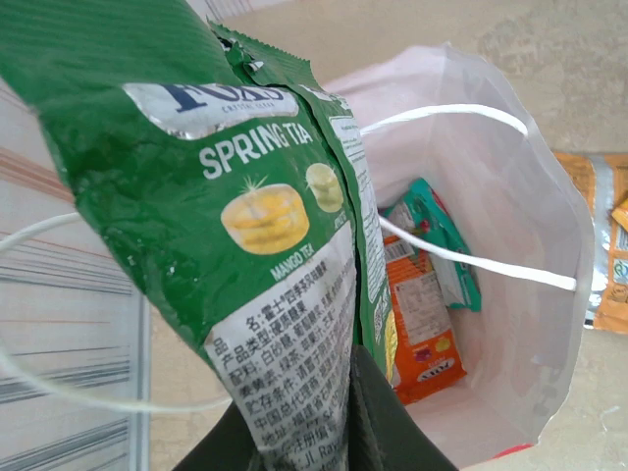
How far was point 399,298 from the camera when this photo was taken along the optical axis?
14.82 inches

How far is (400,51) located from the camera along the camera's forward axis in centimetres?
49.1

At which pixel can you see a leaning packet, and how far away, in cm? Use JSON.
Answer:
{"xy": [444, 245], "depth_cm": 36.5}

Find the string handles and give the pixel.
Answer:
(471,260)

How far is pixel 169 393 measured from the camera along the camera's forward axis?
1.507ft

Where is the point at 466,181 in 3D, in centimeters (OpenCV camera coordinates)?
(11.7, -3.9, 28.4)

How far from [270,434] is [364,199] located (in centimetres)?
7.4

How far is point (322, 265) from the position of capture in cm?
7.4

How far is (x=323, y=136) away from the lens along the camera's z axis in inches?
3.99

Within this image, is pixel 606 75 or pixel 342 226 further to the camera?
pixel 606 75

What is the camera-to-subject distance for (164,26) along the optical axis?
69mm

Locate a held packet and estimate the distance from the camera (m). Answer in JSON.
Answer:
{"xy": [265, 226], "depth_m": 0.064}

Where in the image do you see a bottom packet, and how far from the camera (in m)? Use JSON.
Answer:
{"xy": [422, 334], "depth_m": 0.374}

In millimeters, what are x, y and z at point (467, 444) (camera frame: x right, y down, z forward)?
(72, 97, 173)

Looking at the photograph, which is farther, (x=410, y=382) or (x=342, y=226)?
(x=410, y=382)

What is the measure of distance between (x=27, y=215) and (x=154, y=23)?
1.454 ft

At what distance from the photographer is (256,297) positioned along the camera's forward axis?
0.06 m

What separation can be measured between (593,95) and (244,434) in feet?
1.71

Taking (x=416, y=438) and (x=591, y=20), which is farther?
(x=591, y=20)

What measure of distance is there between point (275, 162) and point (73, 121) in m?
0.03

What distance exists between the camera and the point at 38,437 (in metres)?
0.39
